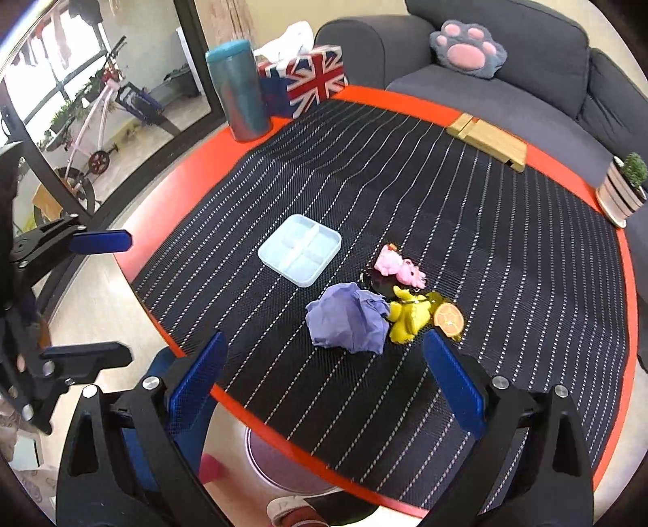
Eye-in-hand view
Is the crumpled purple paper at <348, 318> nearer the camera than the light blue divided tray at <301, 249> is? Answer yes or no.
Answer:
Yes.
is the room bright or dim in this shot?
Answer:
it's bright and easy to see.
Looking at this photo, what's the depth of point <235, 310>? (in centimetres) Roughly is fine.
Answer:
20 cm.
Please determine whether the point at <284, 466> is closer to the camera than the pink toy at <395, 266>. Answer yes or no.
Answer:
No.
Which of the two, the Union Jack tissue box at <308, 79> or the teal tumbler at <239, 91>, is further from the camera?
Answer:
The Union Jack tissue box.
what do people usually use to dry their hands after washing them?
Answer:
a towel
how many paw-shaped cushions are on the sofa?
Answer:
there's just one.
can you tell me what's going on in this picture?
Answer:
a wide-angle view of a living room shows robot grippers in front of a round table with a dark striped mat, holding a few small items, with a grey sofa behind it.
